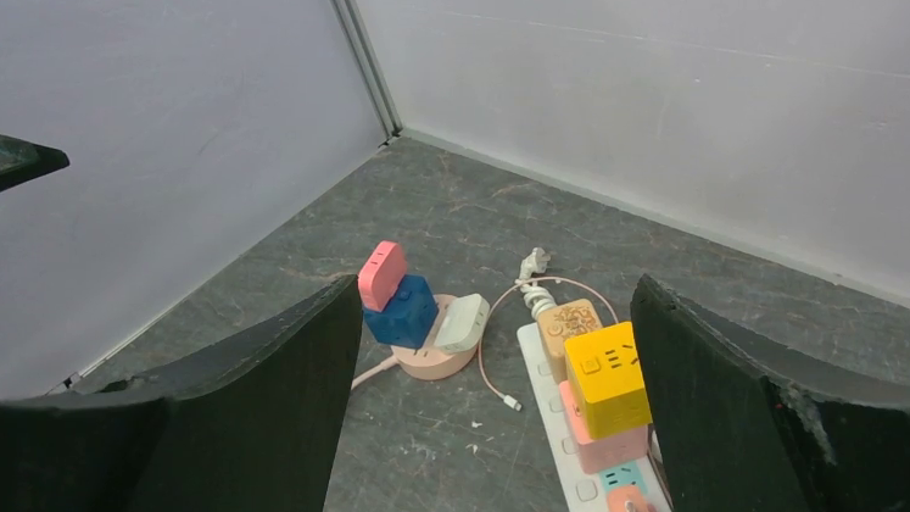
<question>Is the gripper to the right or left of the blue cube at (398, 326) in the image?</question>
<answer>right</answer>
<question>For alignment with the gripper, which side of the frame should the pink socket at (380, 274) be shifted toward?</question>
<answer>right</answer>
<question>is the white adapter at (463, 326) left of the gripper? Yes or no?</question>
<answer>yes</answer>
